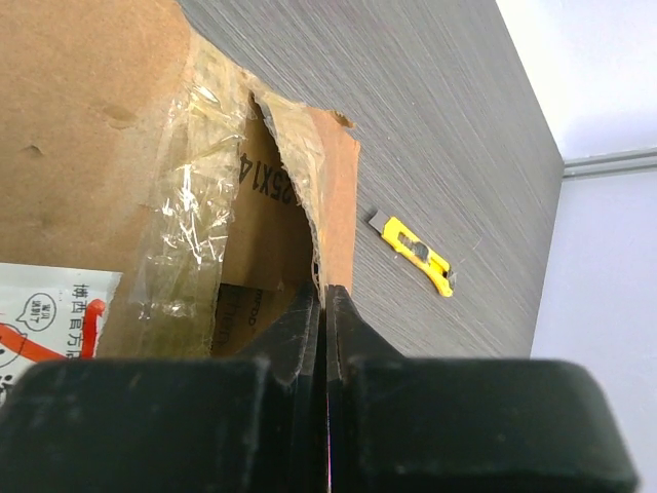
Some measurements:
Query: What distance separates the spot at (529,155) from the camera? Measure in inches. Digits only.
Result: 24.0
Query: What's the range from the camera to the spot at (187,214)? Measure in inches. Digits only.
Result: 4.8
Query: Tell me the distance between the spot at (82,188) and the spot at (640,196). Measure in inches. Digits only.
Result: 32.0
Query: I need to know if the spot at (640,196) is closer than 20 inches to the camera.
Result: no
